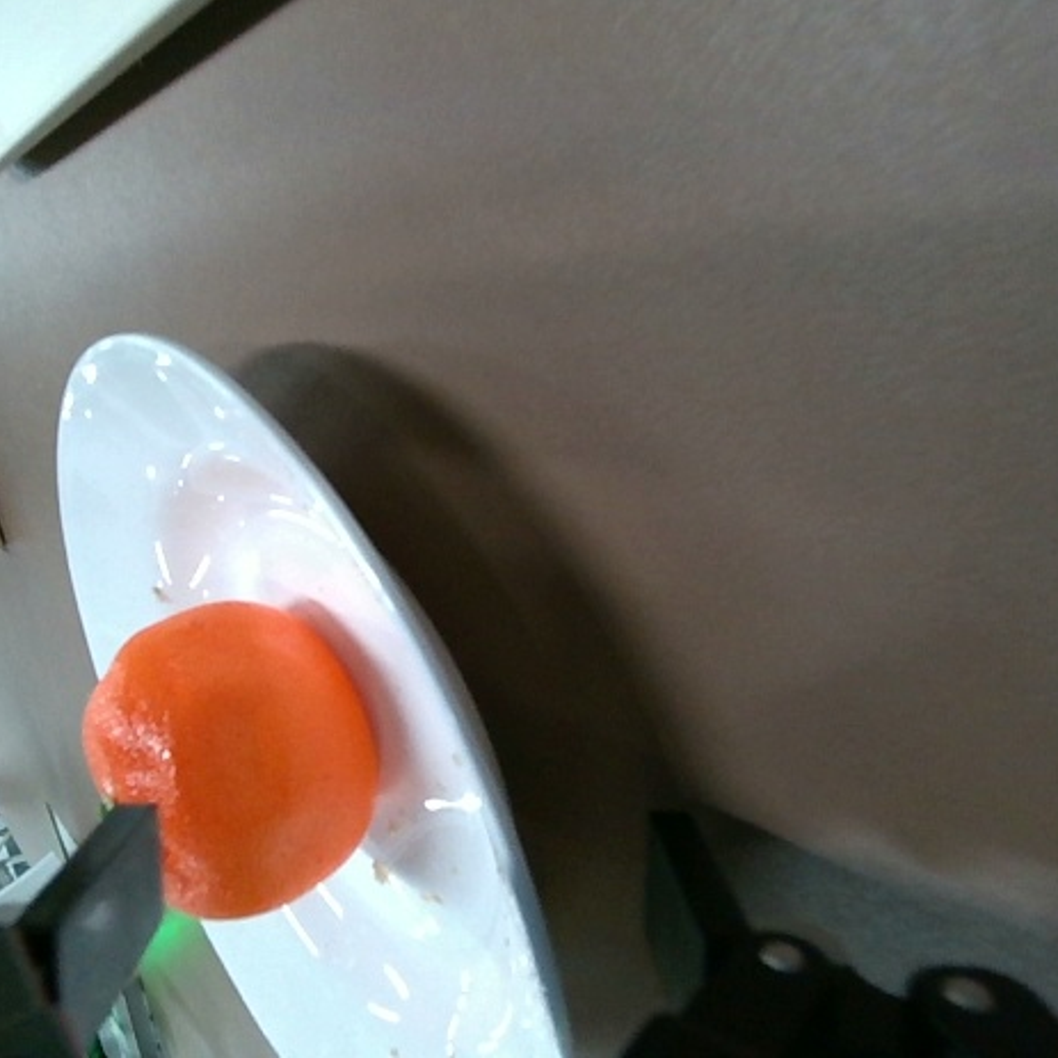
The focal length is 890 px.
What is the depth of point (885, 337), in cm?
9.4
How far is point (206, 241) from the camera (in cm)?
21.3
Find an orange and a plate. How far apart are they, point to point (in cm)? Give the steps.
Orange: at (225, 716), depth ≈ 18.4 cm
Plate: at (412, 954), depth ≈ 21.7 cm
Offset in the image plane ≈ 7.6 cm
Depth offset = 21.7 − 18.4 = 3.3 cm
Straight-line distance = √(offset in the image plane² + depth offset²) = √(7.6² + 3.3²) = 8.3 cm
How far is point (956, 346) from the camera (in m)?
0.089
